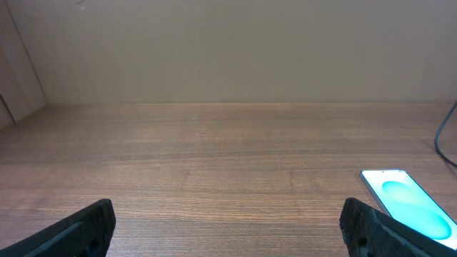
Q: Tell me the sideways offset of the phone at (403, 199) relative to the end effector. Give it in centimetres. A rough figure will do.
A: right 24
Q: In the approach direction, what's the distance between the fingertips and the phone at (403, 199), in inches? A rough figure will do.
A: 7
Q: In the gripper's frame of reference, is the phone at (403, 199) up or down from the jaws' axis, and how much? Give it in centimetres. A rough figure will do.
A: down 15
